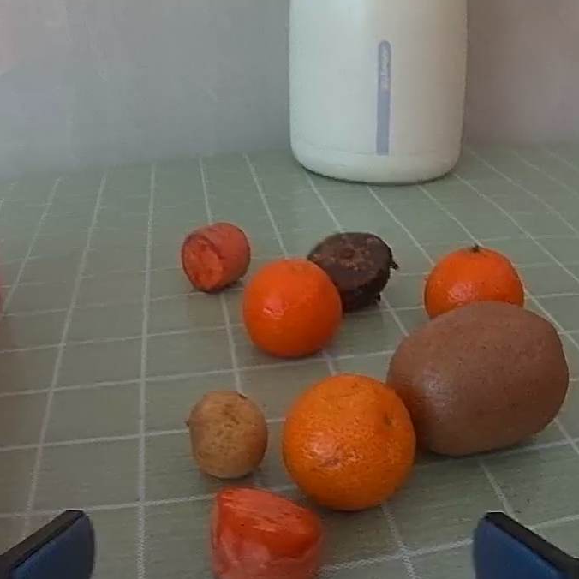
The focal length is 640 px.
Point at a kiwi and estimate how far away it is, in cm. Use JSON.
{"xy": [479, 379], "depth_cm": 18.2}
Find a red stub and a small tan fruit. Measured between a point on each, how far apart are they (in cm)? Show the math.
Red stub: at (215, 256), depth ≈ 28.3 cm
Small tan fruit: at (228, 434), depth ≈ 18.2 cm
Offset in the image plane ≈ 7.1 cm
Depth offset = 28.3 - 18.2 = 10.1 cm
Distance = sqrt(offset in the image plane^2 + depth offset^2) = sqrt(7.1^2 + 10.1^2) = 12.3 cm
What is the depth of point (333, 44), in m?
0.374
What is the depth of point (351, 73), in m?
0.378
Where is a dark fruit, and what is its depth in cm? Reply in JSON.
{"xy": [355, 271], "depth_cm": 26.7}
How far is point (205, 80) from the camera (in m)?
0.477
